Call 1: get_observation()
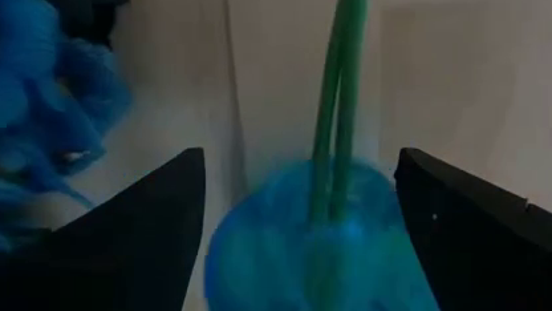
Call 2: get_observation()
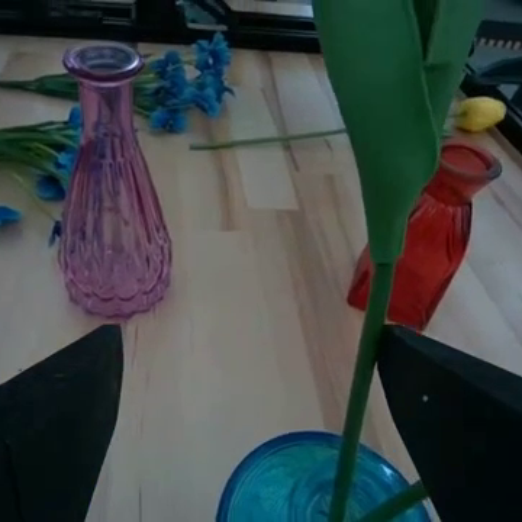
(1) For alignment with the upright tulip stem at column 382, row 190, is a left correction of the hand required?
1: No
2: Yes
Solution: 1
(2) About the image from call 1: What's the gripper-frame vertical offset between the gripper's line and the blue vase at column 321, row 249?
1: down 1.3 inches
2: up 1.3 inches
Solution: 1
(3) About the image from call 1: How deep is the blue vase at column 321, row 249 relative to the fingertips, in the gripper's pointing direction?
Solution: 0.4 inches
